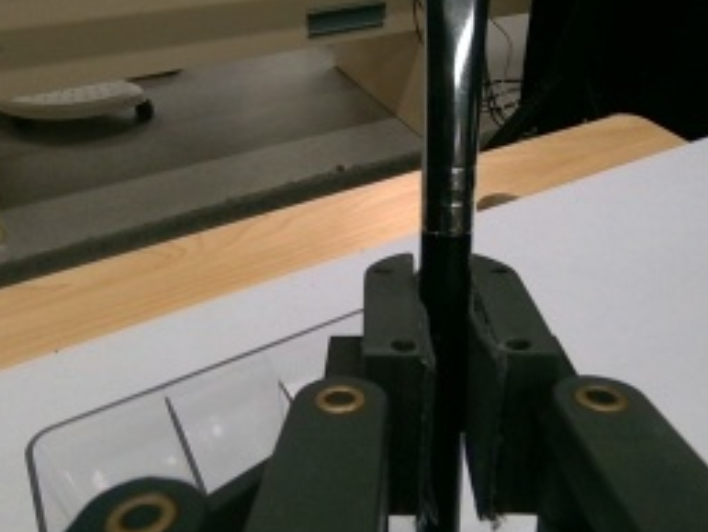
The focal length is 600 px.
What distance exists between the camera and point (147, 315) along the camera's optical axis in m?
0.396

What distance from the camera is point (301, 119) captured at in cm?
183.4

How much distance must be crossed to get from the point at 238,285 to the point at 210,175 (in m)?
1.239

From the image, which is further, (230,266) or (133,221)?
(133,221)

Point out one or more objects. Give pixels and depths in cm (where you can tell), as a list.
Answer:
- thin black brush (450, 147): 8.6 cm
- clear container (191, 423)

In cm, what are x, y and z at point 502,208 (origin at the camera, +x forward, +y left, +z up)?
(46.3, -11.6, 4.5)

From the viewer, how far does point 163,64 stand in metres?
1.328

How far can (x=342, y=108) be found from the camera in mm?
1894

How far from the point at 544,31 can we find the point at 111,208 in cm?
113.0

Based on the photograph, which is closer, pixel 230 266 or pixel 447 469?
pixel 447 469

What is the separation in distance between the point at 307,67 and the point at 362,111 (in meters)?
0.377

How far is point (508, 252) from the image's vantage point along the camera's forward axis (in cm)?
42.2

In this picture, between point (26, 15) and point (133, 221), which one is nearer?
point (26, 15)

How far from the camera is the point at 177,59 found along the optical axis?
1.337m

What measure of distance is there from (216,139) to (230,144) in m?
0.054

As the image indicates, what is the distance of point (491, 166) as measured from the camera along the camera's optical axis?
548 millimetres

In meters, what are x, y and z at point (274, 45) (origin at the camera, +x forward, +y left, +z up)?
(1.422, 0.187, 0.521)

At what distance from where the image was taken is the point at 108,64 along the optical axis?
1272mm
